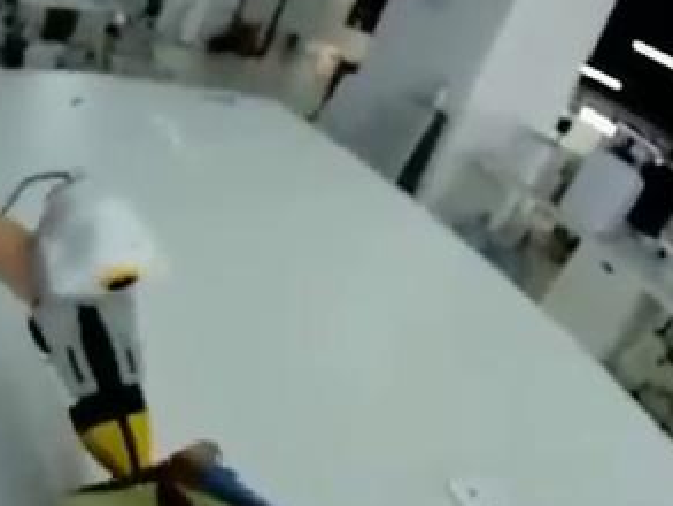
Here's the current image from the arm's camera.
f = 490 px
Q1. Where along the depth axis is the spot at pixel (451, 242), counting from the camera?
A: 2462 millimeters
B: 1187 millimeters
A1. B

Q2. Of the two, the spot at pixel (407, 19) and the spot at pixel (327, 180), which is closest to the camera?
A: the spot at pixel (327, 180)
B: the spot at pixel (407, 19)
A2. A

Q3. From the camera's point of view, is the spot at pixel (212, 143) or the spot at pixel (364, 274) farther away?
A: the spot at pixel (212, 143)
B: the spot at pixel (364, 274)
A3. A

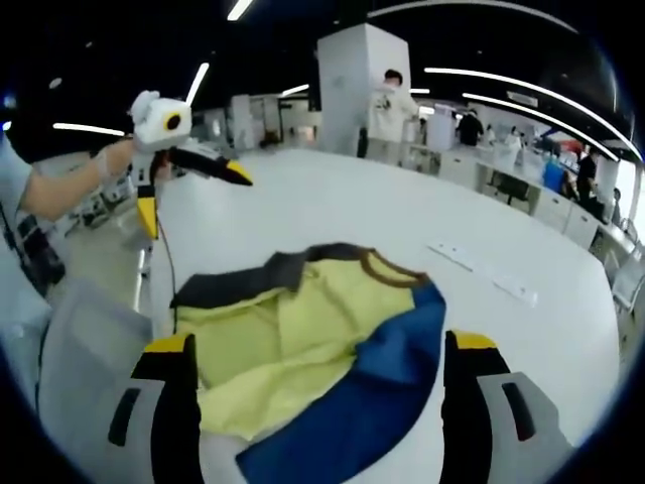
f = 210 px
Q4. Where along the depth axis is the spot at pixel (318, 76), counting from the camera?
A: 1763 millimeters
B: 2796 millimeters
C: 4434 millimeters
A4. B

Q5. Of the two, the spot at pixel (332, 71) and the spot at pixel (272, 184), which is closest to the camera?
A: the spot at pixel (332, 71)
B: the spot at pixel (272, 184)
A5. B

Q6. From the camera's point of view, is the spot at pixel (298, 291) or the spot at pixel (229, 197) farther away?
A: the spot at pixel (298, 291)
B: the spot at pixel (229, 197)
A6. B

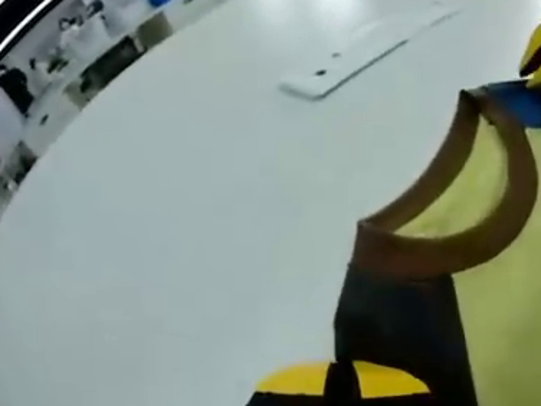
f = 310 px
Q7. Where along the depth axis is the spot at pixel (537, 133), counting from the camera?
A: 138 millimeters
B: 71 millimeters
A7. A

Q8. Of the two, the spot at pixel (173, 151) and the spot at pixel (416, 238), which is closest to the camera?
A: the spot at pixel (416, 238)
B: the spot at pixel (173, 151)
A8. A

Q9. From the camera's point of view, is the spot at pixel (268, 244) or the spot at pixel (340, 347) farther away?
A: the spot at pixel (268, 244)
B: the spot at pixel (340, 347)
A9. A

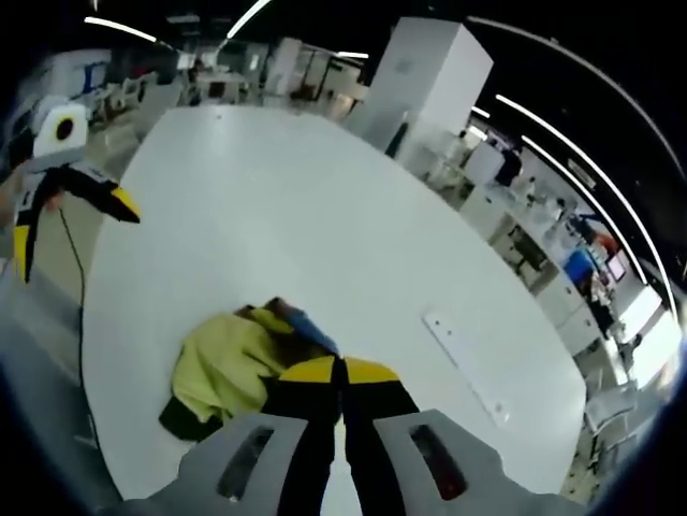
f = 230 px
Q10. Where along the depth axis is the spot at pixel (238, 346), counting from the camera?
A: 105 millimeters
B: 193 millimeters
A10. B

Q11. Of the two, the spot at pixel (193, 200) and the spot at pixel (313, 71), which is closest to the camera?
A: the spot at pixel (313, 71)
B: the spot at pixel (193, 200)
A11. B

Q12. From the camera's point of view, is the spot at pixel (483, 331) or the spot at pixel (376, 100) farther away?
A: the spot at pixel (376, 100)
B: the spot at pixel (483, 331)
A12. A

